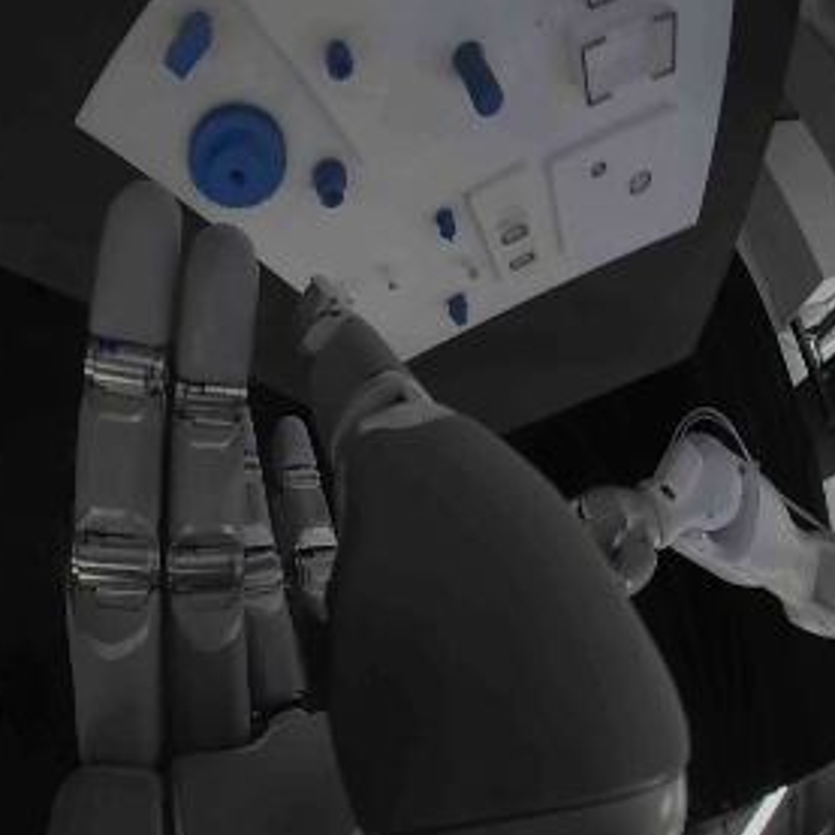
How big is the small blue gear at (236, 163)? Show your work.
Actual span ~ 5.3 cm
Edge pixels: (236, 103), (236, 206)
Span in pixels = 206 - 103 = 103 px
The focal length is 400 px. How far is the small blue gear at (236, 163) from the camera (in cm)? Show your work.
Depth = focal length * actual span / span in pixels = 400 * 5.3 / 103 = 20.6 cm
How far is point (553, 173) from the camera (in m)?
0.26
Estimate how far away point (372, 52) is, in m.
0.17
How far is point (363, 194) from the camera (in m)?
0.27
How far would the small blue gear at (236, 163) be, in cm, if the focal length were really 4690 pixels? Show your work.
Depth = focal length * actual span / span in pixels = 4690 * 5.3 / 103 = 241.3 cm
